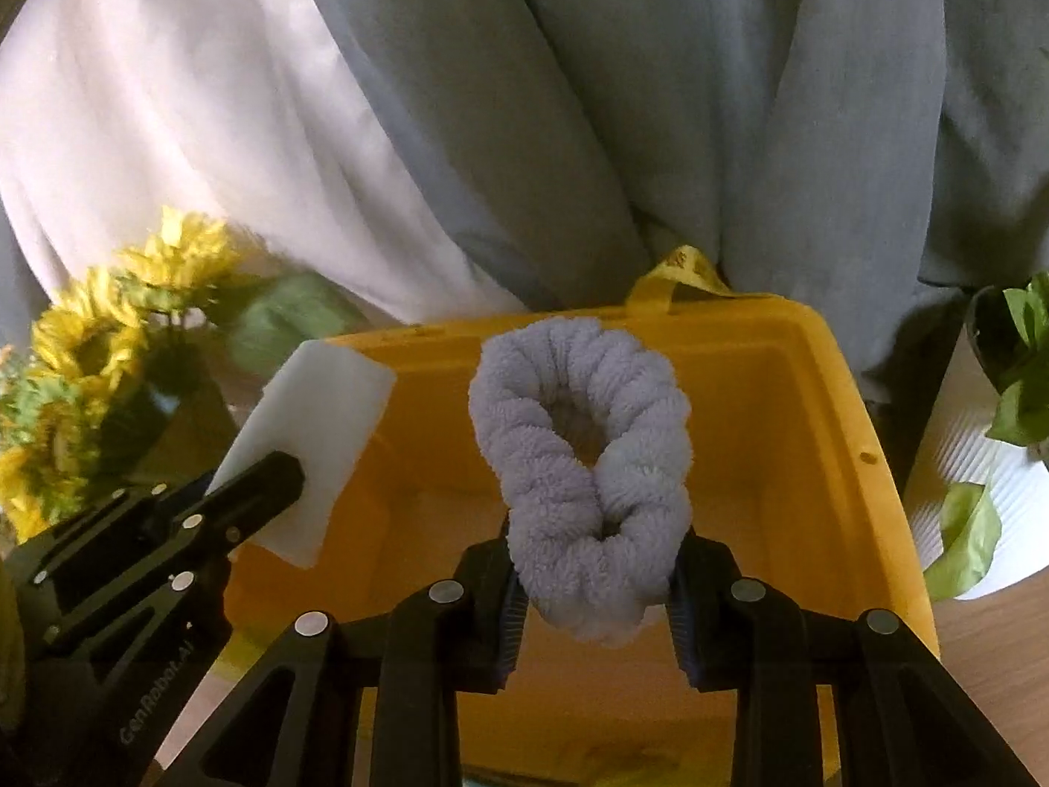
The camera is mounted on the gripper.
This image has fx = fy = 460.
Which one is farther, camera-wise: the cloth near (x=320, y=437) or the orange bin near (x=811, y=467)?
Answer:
The orange bin.
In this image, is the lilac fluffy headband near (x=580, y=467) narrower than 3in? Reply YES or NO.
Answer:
YES.
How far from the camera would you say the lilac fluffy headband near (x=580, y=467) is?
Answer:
Around 9.8cm.
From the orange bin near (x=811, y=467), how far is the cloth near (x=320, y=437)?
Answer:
Around 18.6cm.
